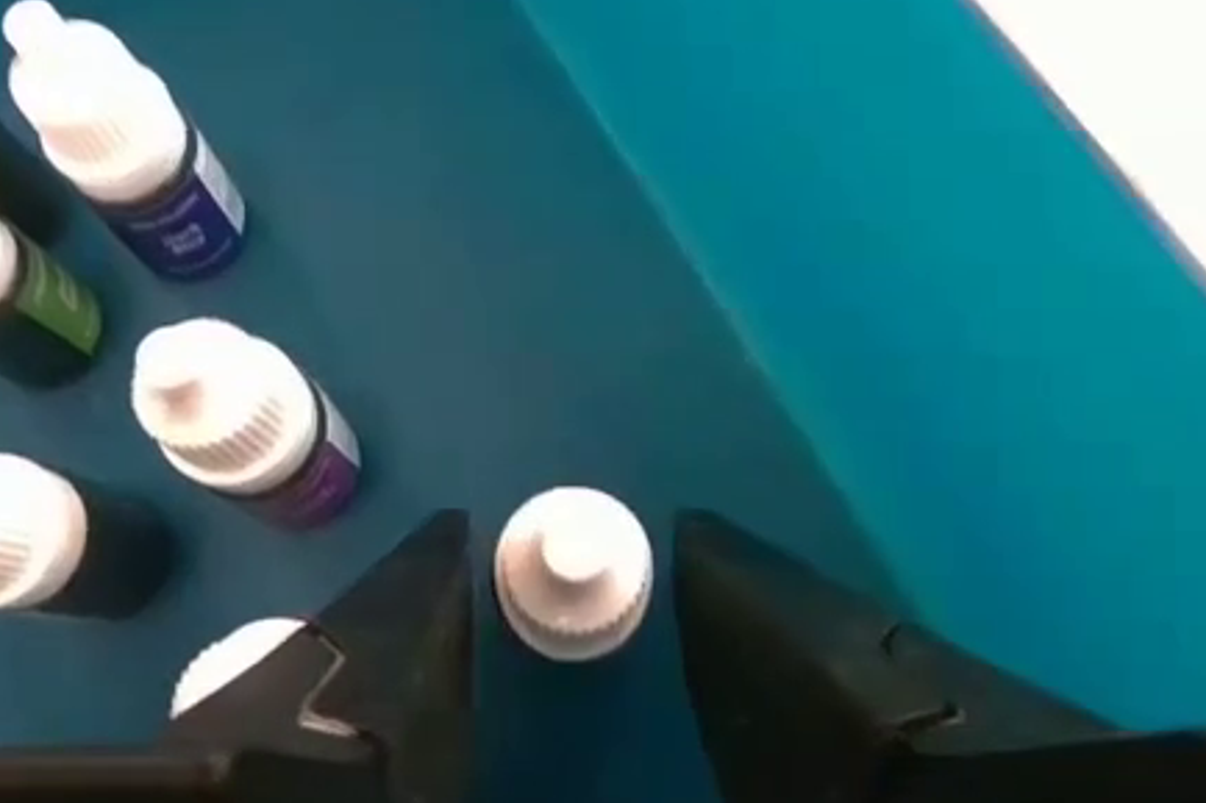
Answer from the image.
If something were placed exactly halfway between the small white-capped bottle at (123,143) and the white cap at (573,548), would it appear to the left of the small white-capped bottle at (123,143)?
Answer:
no
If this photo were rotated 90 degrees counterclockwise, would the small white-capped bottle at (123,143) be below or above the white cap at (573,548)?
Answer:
below
